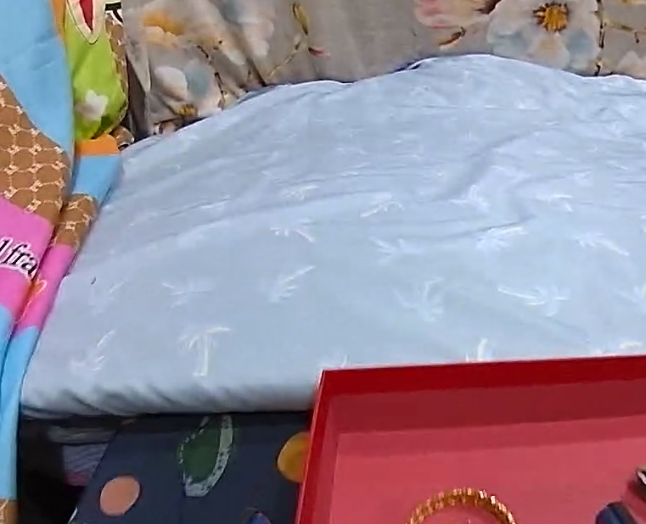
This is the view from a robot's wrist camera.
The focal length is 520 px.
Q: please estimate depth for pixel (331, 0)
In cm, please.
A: 92.6
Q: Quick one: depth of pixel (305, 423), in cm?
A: 31.5
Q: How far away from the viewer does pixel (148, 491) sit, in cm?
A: 28.9
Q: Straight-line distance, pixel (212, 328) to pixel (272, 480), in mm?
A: 117
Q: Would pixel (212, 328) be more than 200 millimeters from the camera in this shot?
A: Yes.
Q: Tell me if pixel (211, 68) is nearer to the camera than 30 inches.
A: No.
